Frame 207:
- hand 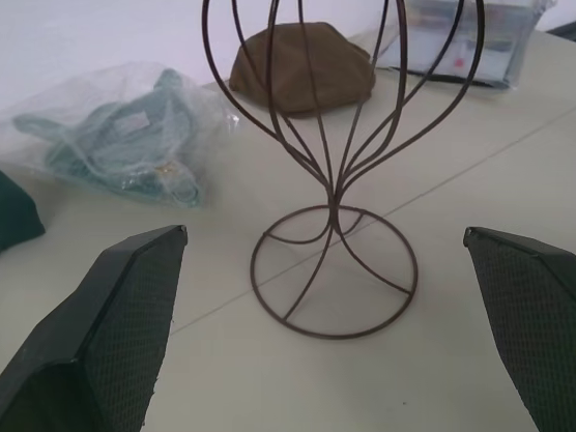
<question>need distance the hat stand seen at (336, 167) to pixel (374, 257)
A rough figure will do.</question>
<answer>14 cm.</answer>
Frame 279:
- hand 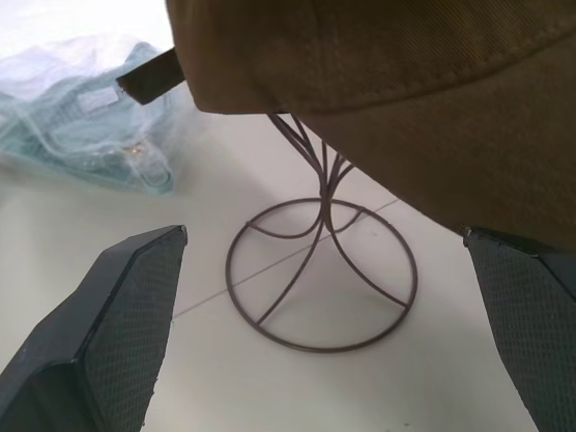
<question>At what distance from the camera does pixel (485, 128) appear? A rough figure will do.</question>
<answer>10 cm.</answer>
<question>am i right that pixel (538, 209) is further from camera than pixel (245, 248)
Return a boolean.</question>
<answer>False</answer>
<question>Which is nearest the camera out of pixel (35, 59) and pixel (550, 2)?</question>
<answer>Pixel (550, 2).</answer>
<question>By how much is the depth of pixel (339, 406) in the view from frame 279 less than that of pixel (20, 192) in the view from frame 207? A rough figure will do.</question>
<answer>18 cm.</answer>
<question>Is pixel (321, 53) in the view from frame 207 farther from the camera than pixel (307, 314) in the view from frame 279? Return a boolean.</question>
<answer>True</answer>
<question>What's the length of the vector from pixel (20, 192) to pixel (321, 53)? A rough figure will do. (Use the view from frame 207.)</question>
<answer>43 cm.</answer>
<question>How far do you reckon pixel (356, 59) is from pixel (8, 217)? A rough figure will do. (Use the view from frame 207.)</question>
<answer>50 cm.</answer>
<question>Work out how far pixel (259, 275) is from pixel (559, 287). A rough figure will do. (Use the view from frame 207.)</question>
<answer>33 cm.</answer>
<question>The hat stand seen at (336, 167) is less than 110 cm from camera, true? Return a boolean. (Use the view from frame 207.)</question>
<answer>True</answer>
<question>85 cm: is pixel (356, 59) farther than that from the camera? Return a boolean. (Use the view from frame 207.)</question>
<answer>False</answer>
